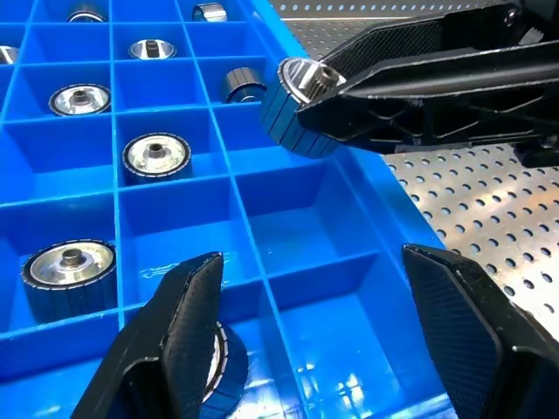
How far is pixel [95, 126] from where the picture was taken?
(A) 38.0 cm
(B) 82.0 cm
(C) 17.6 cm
(C)

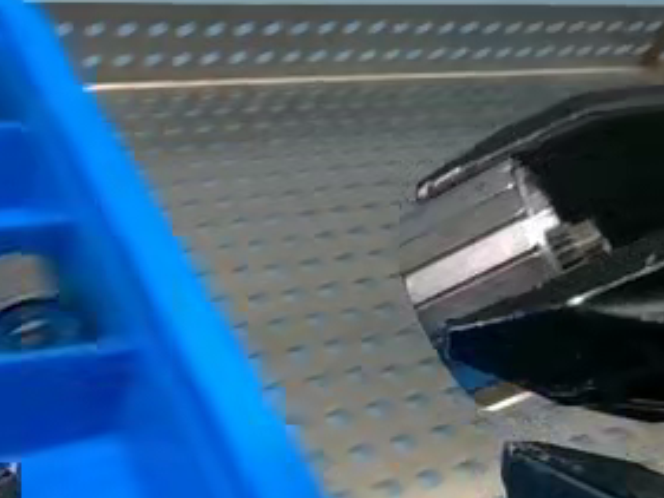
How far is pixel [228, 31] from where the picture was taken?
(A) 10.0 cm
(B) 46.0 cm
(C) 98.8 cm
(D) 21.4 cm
(B)

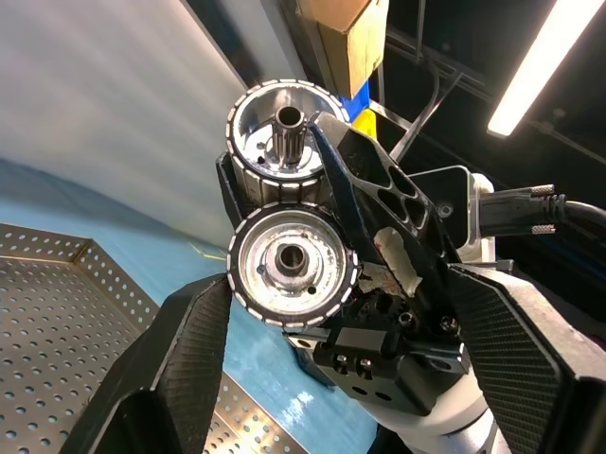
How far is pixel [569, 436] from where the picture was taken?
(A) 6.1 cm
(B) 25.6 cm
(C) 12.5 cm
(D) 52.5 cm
(A)

